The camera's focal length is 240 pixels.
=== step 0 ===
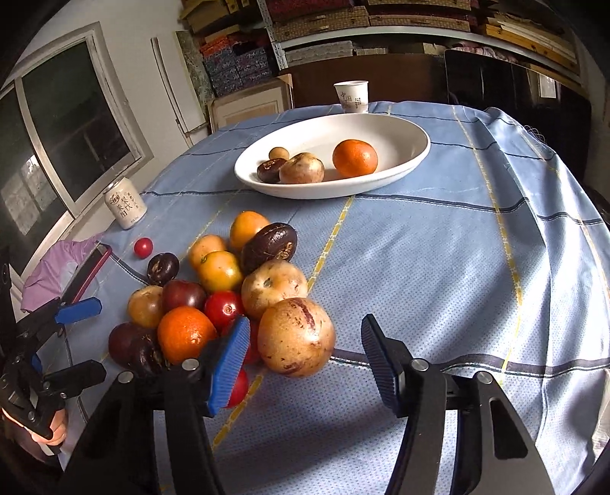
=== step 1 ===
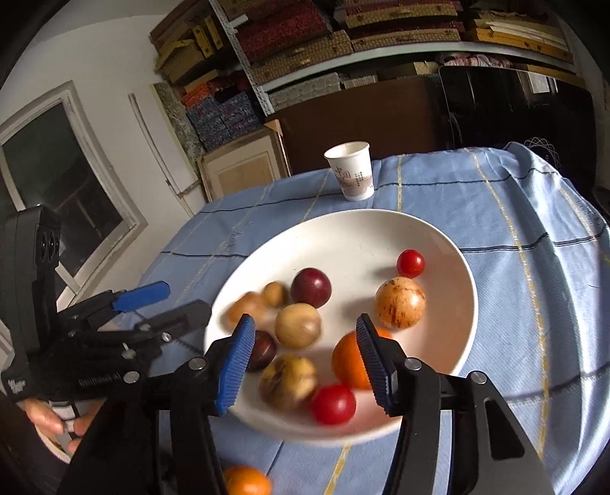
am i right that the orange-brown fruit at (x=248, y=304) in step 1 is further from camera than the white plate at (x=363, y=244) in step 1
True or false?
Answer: False
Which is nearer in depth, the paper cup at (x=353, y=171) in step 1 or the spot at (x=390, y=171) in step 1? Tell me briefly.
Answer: The paper cup at (x=353, y=171) in step 1, it seems.
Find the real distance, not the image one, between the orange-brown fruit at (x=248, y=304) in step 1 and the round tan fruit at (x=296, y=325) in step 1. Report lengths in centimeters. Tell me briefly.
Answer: About 6.3 cm apart.
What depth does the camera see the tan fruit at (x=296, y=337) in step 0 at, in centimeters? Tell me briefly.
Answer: Close to 11.0 cm.
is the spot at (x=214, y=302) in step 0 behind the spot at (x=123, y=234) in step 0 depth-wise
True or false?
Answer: False
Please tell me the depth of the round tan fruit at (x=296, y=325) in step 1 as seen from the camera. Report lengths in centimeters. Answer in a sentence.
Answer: It's roughly 18.7 cm from the lens.
